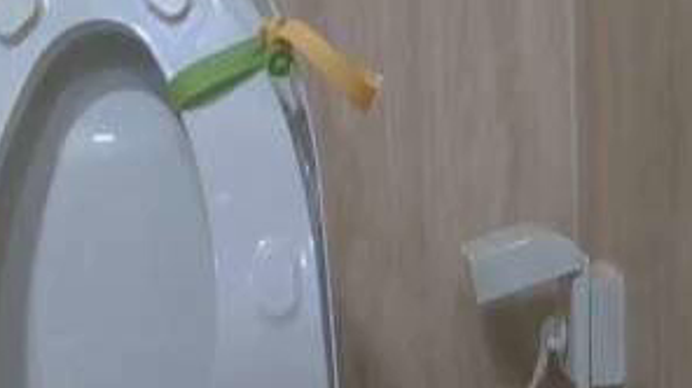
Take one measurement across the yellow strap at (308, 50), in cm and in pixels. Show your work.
Actual span ≈ 9.7 cm
Edge pixels: (265, 22), (374, 94)
Span in pixels = √((374 − 265)² + (94 − 22)²) = 131 px
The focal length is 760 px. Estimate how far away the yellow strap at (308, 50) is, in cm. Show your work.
Depth = focal length × actual span / span in pixels = 760 × 9.7 / 131 = 56.3 cm
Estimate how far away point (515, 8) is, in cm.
89.3
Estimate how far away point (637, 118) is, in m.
0.72
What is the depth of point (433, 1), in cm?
89.6
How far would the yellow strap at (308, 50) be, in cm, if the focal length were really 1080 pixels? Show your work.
Depth = focal length × actual span / span in pixels = 1080 × 9.7 / 131 = 80.0 cm
